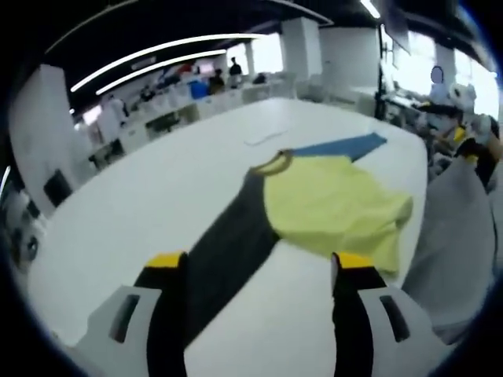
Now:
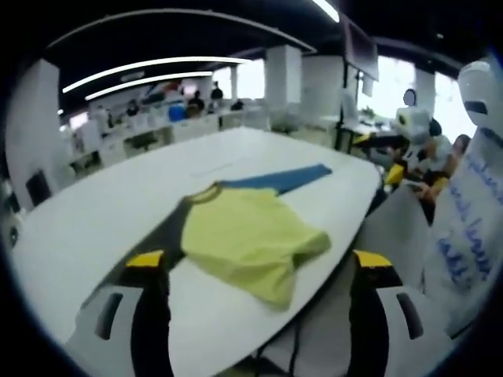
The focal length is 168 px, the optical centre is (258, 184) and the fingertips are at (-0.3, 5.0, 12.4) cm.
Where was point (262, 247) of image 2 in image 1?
[362, 215]
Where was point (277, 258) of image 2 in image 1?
[384, 225]
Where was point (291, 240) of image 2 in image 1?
[385, 206]
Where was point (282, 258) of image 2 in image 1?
[389, 225]
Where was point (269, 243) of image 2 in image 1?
[366, 210]
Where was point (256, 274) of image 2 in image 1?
[370, 244]
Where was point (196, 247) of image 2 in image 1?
[287, 221]
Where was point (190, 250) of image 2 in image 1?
[283, 226]
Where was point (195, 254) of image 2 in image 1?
[290, 229]
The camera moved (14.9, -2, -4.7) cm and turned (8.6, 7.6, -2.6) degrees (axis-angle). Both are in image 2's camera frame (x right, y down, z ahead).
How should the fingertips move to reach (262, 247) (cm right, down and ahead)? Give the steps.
Same point in image 1: (362, 215)
Lens distortion: too large to triangulate
Depth ≈ 32.7 cm
Right of the camera ≈ 1.0 cm
Down from the camera ≈ 12.9 cm
Offset = (right, down, depth) - fingertips = (1.0, 12.9, 32.7) - (-0.3, 5.0, 12.4) = (1.3, 7.9, 20.3) cm
If I closed now, would that point be between the fingertips? no
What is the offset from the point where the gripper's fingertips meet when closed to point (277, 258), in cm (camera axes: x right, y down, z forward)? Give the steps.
Same point in image 1: (384, 225)
Lens distortion: too large to triangulate
Depth ≈ 27.7 cm
Right of the camera ≈ 3.5 cm
Down from the camera ≈ 13.3 cm
Offset = (right, down, depth) - fingertips = (3.5, 13.3, 27.7) - (-0.3, 5.0, 12.4) = (3.8, 8.3, 15.3) cm
If I closed now, would that point be between the fingertips? no
